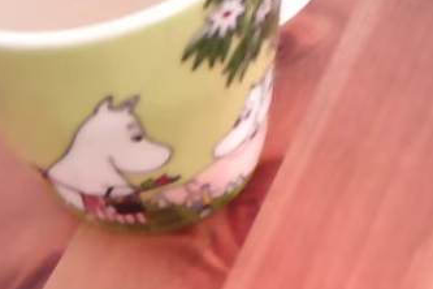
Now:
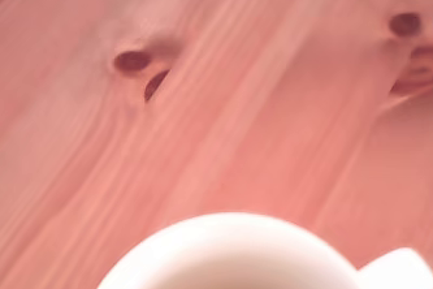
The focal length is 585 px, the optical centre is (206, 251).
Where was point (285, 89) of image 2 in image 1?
out of view
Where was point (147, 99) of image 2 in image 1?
out of view
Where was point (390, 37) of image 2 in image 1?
out of view
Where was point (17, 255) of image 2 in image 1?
out of view
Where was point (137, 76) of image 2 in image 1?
out of view
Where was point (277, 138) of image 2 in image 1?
out of view
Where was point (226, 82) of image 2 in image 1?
out of view
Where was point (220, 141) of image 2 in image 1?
out of view
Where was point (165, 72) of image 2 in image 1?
out of view
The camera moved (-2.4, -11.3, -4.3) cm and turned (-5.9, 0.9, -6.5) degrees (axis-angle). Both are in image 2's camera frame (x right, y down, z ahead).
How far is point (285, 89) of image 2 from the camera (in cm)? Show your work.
In image 1: out of view, so can't triangulate
Depth by eye ≈ 26.8 cm
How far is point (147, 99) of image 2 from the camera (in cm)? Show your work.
In image 1: out of view, so can't triangulate
Depth by eye ≈ 26.9 cm
